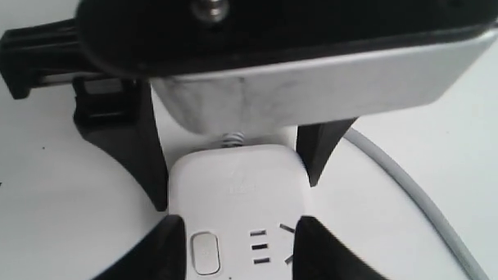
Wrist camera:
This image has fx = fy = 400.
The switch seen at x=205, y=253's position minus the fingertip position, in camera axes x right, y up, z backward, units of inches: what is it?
(-0.6, -0.5, -2.6)
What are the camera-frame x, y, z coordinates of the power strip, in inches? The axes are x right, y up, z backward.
(0.1, -0.9, -7.7)
